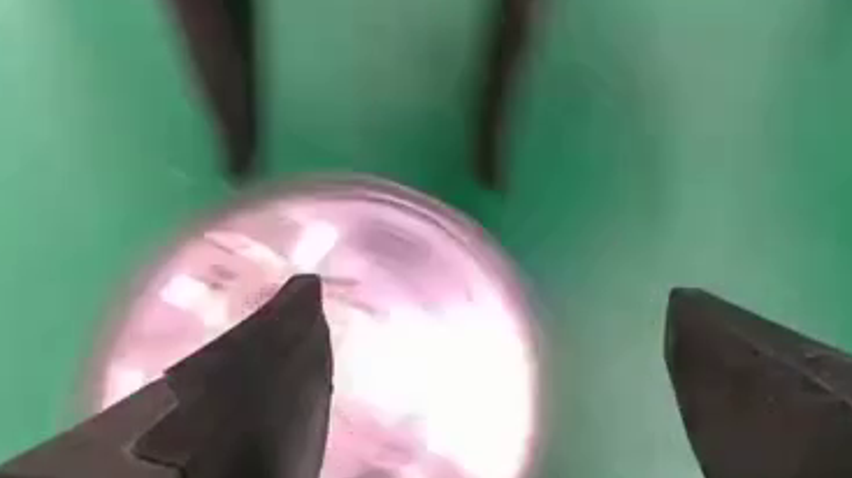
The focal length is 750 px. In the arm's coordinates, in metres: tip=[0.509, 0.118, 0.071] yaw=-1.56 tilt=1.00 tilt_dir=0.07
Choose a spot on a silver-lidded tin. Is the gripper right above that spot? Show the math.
Silver-lidded tin: pixel (430, 451)
Going straight down, the gripper lands at: (510, 429)
Error right in the picture: about -0.016 m
Error up in the picture: about -0.004 m
Picture right, in the arm's axes = (cos(yaw), sin(yaw)) = (cos(-1.56), sin(-1.56)) = (0.011, -1.000)
Picture up, in the arm's axes = (-sin(yaw), cos(yaw)) = (1.000, 0.011)
Move = error right * picture right + error up * picture up = -0.016 * (0.011, -1.000) + (-0.004) * (1.000, 0.011) = (-0.004, 0.016) m
New position = tip + move = (0.509, 0.118) + (-0.004, 0.016) = (0.505, 0.134) m
Length of the move = sqrt((-0.004)^2 + 0.016^2) = 0.016 m
Lined up (within 0.02 m)? 0.016 < 0.02, so yes
